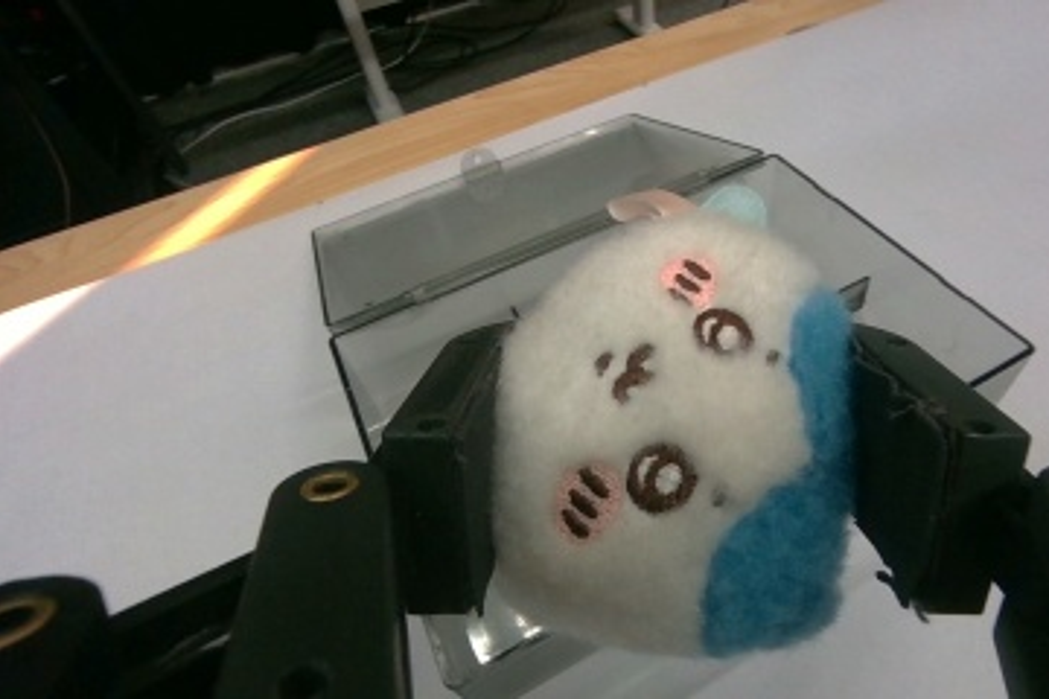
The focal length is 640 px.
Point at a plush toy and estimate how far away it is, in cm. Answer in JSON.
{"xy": [671, 447], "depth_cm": 7.1}
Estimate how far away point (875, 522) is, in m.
0.079
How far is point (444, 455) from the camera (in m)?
0.067
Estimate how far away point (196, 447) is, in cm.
24.0
